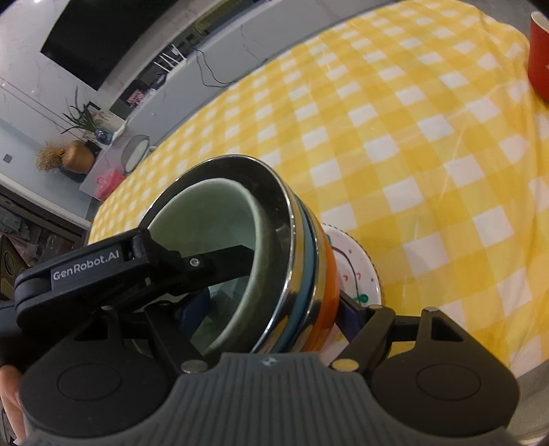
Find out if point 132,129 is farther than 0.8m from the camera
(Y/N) Y.
